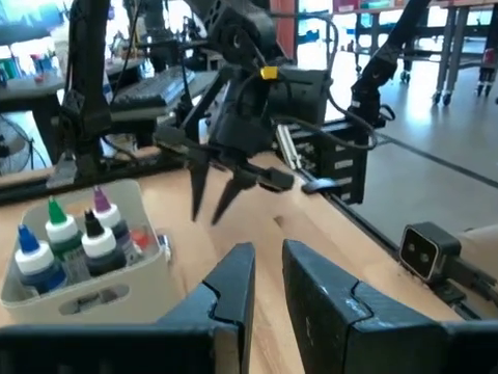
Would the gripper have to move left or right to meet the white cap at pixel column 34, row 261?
left
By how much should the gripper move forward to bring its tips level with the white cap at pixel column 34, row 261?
0.142 m
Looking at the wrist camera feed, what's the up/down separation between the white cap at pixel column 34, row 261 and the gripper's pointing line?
0.094 m down
